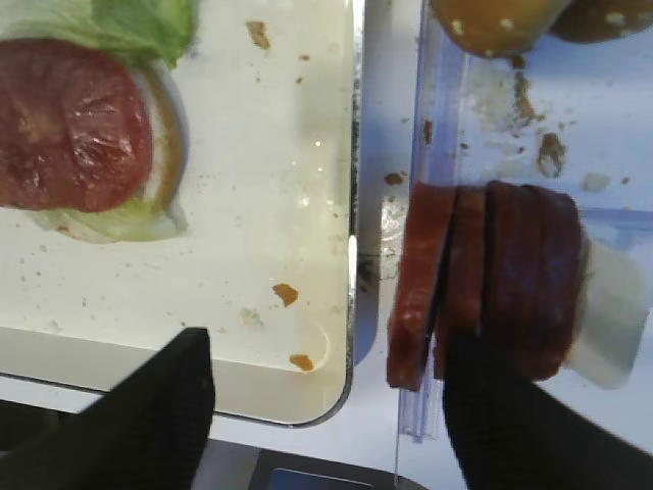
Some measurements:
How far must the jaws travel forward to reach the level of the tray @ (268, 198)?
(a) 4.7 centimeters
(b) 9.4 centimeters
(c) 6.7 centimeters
(b)
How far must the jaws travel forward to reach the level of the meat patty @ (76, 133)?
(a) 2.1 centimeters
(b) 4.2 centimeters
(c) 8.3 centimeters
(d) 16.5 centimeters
(c)
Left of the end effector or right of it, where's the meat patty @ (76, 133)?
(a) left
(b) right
(a)
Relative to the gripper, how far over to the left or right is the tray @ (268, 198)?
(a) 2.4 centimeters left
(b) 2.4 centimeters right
(a)
